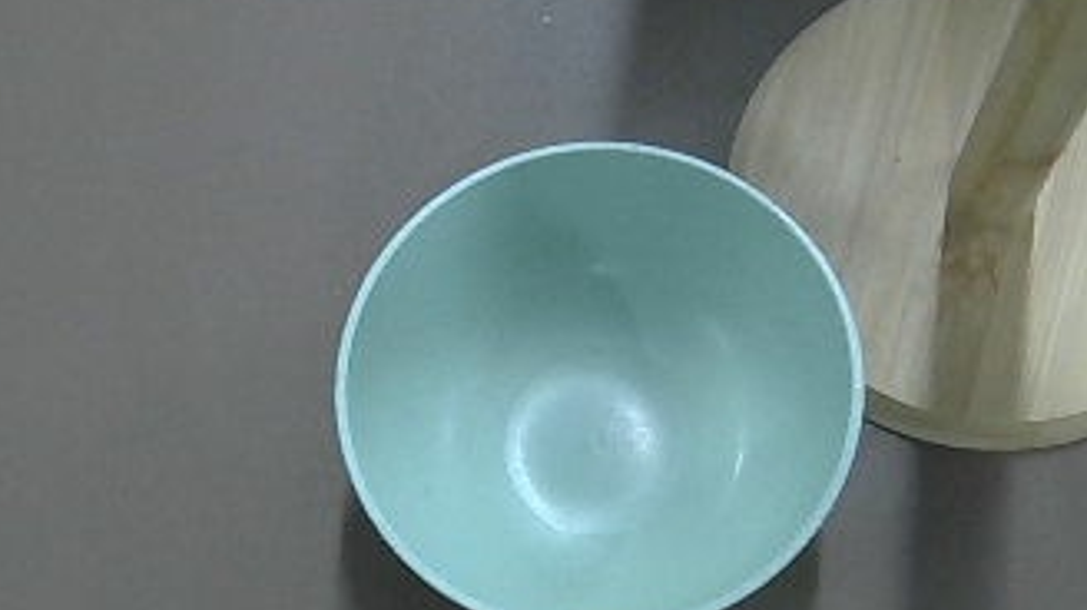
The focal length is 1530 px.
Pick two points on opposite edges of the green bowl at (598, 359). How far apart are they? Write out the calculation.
True size: about 13.4 cm
Edge pixels: (336, 391), (859, 391)
Size in the image = 859 - 336 = 523 px
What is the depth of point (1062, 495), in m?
0.431
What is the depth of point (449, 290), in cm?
42.2
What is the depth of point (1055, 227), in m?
0.439
